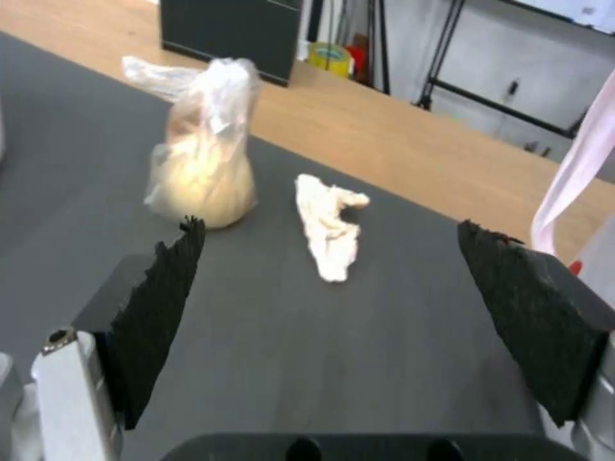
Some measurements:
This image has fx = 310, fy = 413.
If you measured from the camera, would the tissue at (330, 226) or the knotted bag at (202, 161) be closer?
The knotted bag is closer to the camera.

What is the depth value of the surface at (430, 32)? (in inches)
The camera is 103.5 in from the surface at (430, 32).

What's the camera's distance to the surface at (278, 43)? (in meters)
About 0.469 m.

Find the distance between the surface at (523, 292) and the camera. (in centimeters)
Close to 8.9 cm.

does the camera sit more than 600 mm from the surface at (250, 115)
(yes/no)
No

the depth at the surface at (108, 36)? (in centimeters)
Around 46.0 cm.

